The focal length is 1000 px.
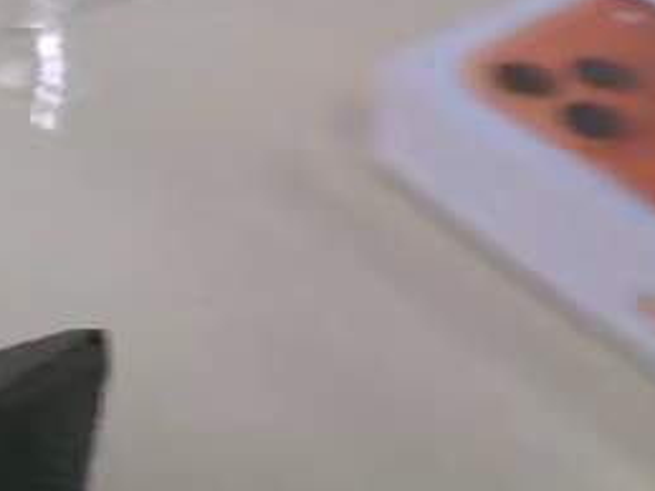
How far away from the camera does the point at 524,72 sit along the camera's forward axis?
0.235 meters

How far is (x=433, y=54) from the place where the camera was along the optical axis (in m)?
0.236

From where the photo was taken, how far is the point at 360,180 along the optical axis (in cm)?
24.2

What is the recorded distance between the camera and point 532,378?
203 mm

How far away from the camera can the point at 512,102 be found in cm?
22.5

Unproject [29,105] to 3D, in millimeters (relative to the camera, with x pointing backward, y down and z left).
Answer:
(-247, -34, 73)

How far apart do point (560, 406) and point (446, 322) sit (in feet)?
0.098

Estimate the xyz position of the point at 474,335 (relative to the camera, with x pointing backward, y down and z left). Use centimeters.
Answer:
(-21.0, 1.9, -3.1)

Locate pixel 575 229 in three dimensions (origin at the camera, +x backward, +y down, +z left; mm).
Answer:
(-212, -3, -53)

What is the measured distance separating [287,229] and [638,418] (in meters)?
0.086

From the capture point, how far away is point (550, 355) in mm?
208

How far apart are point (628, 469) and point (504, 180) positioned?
68 mm

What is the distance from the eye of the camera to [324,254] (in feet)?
0.728

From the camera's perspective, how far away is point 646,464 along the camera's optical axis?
0.188m

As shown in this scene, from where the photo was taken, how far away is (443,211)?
23.5 cm

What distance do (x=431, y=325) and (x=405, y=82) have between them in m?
0.058
